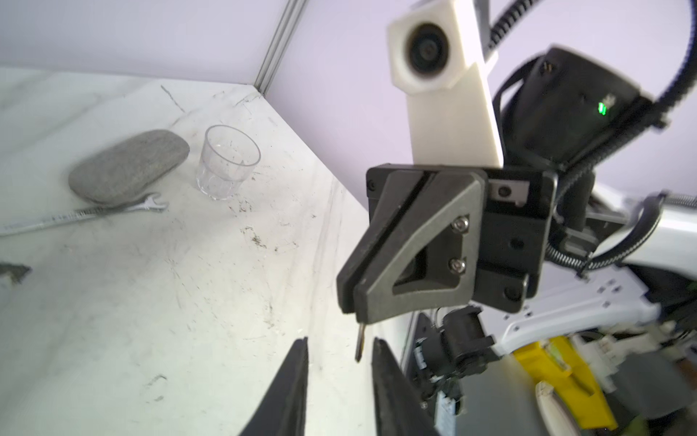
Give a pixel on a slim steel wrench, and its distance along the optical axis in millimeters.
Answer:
(86, 215), 287 millimeters

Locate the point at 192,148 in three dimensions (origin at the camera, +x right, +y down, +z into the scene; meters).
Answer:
(-0.270, -0.113, 0.444)

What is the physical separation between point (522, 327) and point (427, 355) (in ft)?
0.548

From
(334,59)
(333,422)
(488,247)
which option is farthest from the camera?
(334,59)

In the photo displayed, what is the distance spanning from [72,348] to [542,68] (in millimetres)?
432

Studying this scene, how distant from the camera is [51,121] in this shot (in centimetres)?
32.5

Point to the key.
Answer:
[360,345]

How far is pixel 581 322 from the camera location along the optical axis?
0.336 metres

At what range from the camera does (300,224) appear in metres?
0.503

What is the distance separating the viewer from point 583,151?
0.159 meters

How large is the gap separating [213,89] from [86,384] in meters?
0.565

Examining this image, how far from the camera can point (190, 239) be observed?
34.8cm

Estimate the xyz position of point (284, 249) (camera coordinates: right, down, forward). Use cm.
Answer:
(-10.4, 5.8, 44.1)

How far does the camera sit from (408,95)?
0.130 m

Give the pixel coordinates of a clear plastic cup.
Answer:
(227, 166)

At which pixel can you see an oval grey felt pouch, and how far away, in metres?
(128,166), 0.315 metres

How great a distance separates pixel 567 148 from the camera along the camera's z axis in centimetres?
15.9

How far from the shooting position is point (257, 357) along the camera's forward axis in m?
0.313

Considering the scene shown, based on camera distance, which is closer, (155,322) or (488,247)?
(488,247)

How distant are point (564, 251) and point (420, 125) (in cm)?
15.8

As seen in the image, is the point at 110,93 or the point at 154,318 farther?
the point at 110,93
